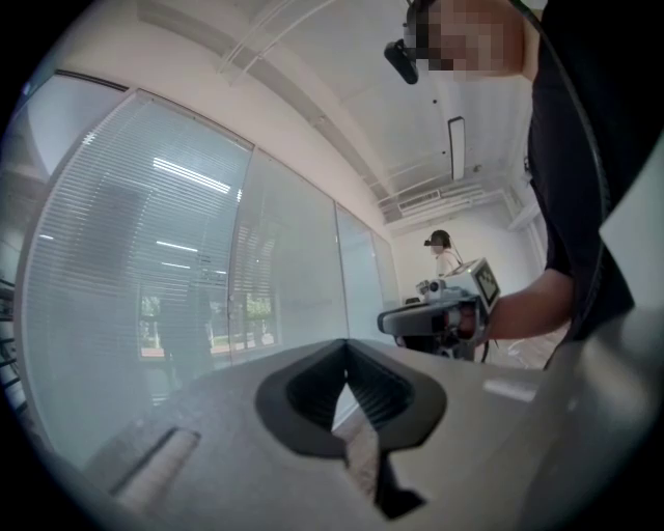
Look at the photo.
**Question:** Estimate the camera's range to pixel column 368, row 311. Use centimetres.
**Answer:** 177.8 centimetres

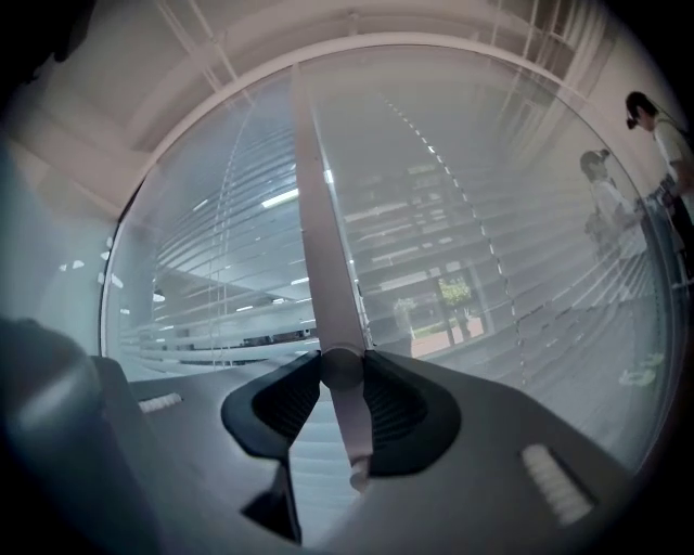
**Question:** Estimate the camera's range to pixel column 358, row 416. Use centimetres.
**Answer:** 9.6 centimetres

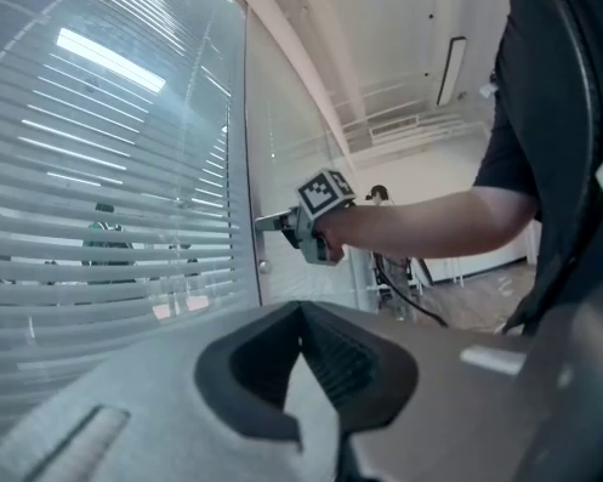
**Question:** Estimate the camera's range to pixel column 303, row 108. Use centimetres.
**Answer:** 95.1 centimetres

